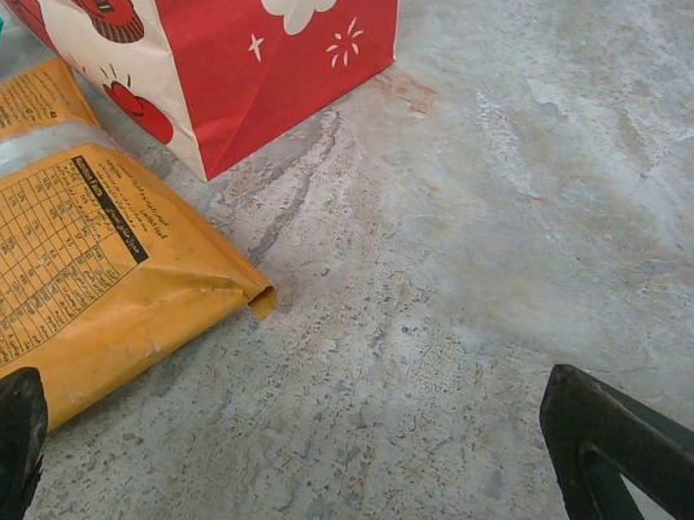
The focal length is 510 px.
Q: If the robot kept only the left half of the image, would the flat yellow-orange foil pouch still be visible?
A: Yes
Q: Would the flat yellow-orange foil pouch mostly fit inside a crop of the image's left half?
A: Yes
